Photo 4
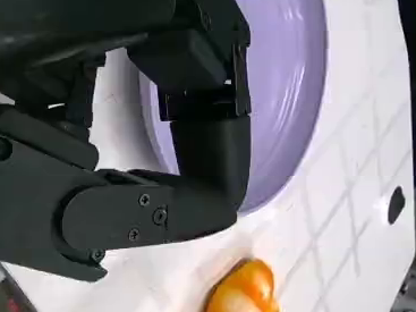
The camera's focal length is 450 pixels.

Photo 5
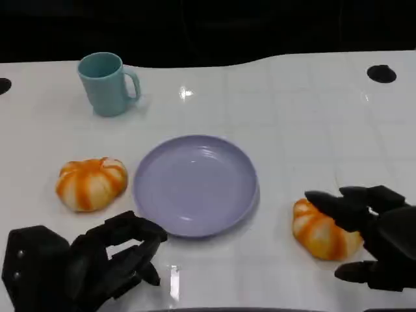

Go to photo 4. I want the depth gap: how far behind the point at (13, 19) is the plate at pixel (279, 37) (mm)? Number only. 288
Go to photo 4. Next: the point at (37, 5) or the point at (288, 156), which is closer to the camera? point at (37, 5)
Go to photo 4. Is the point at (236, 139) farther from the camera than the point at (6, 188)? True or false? true
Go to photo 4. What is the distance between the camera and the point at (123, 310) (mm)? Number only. 288
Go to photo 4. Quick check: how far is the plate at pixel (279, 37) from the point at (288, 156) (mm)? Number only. 94
